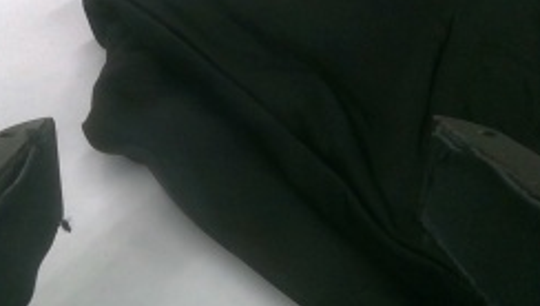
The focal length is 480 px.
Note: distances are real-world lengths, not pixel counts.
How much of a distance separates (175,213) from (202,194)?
1.8 cm

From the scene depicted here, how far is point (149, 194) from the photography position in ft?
0.488

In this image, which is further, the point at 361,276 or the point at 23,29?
the point at 23,29

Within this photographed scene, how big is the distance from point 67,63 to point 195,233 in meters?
0.075

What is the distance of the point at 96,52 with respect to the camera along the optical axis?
0.536ft

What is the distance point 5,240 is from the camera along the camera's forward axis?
6.9 cm

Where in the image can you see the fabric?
[341,72]

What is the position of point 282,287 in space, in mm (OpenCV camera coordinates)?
(3, 37, 137)

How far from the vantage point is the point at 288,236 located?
13.6cm

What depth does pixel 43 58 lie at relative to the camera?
0.514ft

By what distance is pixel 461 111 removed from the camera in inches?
7.11

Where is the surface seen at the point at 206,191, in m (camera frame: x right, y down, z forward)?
(-0.018, 0.011, 0.135)

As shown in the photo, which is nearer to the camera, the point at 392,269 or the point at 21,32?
the point at 392,269

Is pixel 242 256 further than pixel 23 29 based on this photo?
No

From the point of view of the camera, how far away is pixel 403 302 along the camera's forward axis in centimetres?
13.4

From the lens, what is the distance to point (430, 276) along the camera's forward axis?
13.3 centimetres

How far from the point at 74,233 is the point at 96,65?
0.197 ft

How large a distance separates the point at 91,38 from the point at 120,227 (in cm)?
7.1
